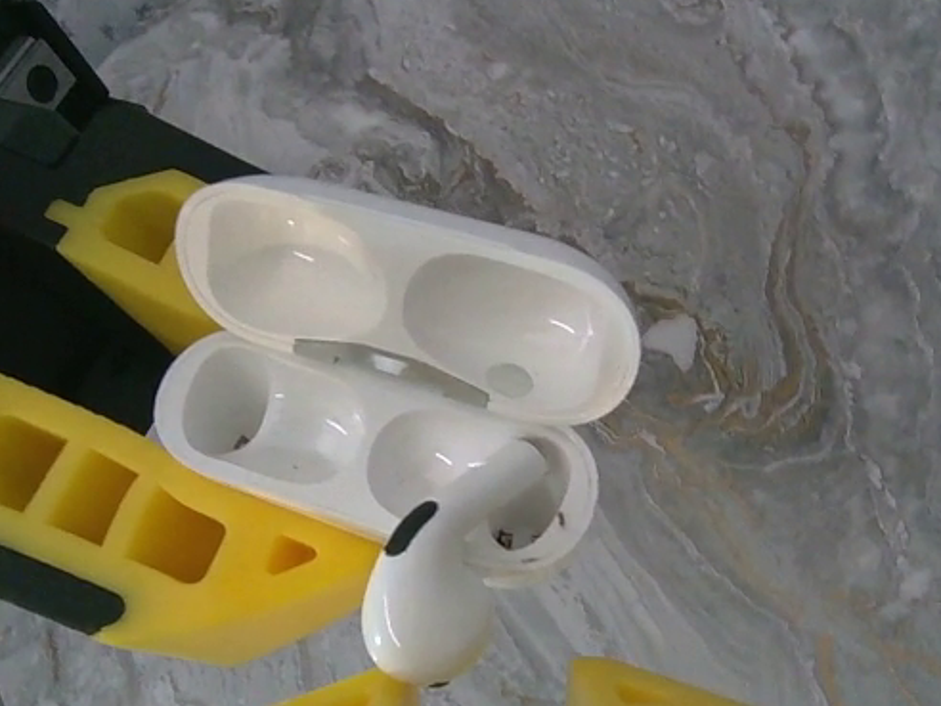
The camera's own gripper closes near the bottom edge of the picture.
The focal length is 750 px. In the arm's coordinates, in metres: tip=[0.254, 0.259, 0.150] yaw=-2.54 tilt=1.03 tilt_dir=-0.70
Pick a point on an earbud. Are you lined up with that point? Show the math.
Earbud: at (429, 607)
Where the gripper would land if lowered vertically: (493, 698)
Gap right in the image ≈ -0.002 m
Gap up in the image ≈ 0.008 m
Image right, in the arm's axes = (cos(yaw), sin(yaw)) = (cos(-2.54), sin(-2.54)) = (-0.824, -0.566)
Image up, in the arm's axes = (-sin(yaw), cos(yaw)) = (0.566, -0.824)
Move = gap right × image right + gap up × image up = -0.002 × (-0.824, -0.566) + 0.008 × (0.566, -0.824) = (0.006, -0.005) m
Goal = tip + move = (0.254, 0.259) + (0.006, -0.005) = (0.260, 0.254) m
Length of the move = √(0.006² + (-0.005)²) = 0.008 m
Lined up (within 0.02 m)? 0.008 < 0.02, so yes
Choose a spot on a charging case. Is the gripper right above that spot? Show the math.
Charging case: at (402, 339)
Where the gripper would land if lowered vertically: (493, 698)
Gap right in the image ≈ -0.001 m
Gap up in the image ≈ 0.039 m
Image right, in the arm's axes = (cos(yaw), sin(yaw)) = (cos(-2.54), sin(-2.54)) = (-0.824, -0.566)
Image up, in the arm's axes = (-sin(yaw), cos(yaw)) = (0.566, -0.824)
Move = gap right × image right + gap up × image up = -0.001 × (-0.824, -0.566) + 0.039 × (0.566, -0.824) = (0.023, -0.032) m
Goal = tip + move = (0.254, 0.259) + (0.023, -0.032) = (0.277, 0.227) m
Length of the move = √(0.023² + (-0.032)²) = 0.039 m
Lined up (within 0.02 m)? 0.039 ≥ 0.02, so no
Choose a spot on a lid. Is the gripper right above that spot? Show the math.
Lid: at (293, 261)
Where the gripper would land if lowered vertically: (493, 698)
Gap right in the image ≈ -0.012 m
Gap up in the image ≈ 0.048 m
Image right, in the arm's axes = (cos(yaw), sin(yaw)) = (cos(-2.54), sin(-2.54)) = (-0.824, -0.566)
Image up, in the arm's axes = (-sin(yaw), cos(yaw)) = (0.566, -0.824)
Move = gap right × image right + gap up × image up = -0.012 × (-0.824, -0.566) + 0.048 × (0.566, -0.824) = (0.037, -0.033) m
Goal = tip + move = (0.254, 0.259) + (0.037, -0.033) = (0.291, 0.226) m
Length of the move = √(0.037² + (-0.033)²) = 0.050 m
Lined up (within 0.02 m)? 0.050 ≥ 0.02, so no
